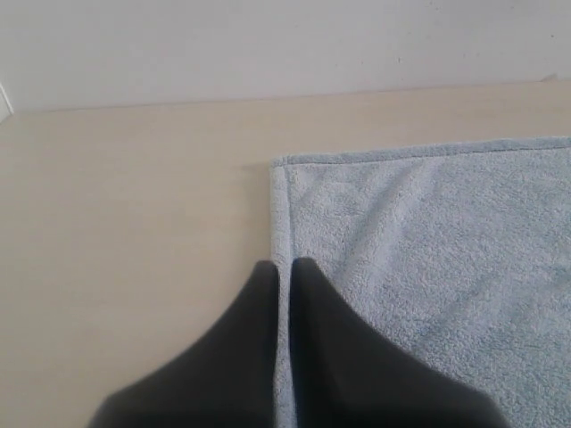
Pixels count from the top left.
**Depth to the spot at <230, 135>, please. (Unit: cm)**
About 59 cm

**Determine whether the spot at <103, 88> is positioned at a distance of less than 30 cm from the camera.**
No

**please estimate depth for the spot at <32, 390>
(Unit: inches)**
About 12 in

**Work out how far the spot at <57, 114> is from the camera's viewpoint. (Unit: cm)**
About 68 cm

